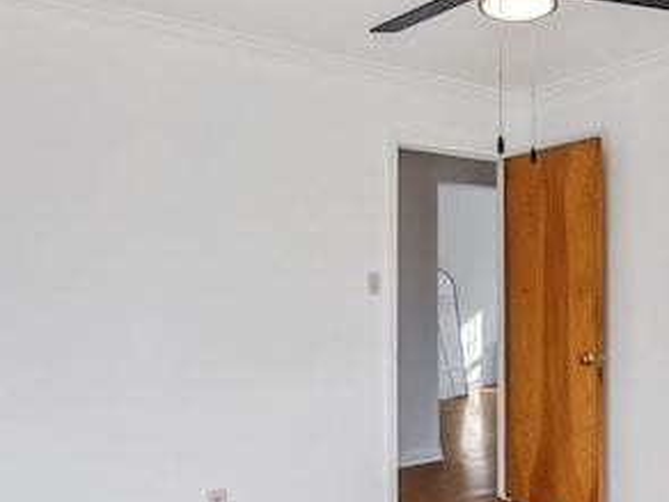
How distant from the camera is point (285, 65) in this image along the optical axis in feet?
11.4

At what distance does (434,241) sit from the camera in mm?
5140

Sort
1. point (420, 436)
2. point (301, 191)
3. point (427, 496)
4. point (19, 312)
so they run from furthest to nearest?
point (420, 436) → point (427, 496) → point (301, 191) → point (19, 312)

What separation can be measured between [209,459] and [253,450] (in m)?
0.19

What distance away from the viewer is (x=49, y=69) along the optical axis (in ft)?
10.0

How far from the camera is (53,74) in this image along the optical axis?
10.0 feet

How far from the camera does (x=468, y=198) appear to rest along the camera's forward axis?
8113mm

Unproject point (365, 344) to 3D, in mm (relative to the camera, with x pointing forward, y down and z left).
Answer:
(3623, 477, -171)

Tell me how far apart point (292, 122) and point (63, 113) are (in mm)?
935

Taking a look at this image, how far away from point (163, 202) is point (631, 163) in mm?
2168

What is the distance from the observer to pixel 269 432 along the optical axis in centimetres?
339

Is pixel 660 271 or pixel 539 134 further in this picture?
pixel 539 134

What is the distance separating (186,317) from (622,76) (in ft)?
7.72

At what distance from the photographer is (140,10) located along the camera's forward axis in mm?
3112

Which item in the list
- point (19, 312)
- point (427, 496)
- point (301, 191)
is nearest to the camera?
point (19, 312)

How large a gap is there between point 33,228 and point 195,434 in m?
1.05

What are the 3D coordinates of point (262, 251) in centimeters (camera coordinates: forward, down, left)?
(340, 0, 30)

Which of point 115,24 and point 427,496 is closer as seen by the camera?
point 115,24

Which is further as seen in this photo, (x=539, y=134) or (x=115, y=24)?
(x=539, y=134)

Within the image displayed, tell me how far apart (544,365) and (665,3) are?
221 centimetres

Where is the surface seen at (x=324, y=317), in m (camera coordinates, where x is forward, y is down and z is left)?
(3.53, 0.33, 0.03)

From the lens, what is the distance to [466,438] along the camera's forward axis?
564 centimetres

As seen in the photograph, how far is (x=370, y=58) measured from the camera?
3.56 meters
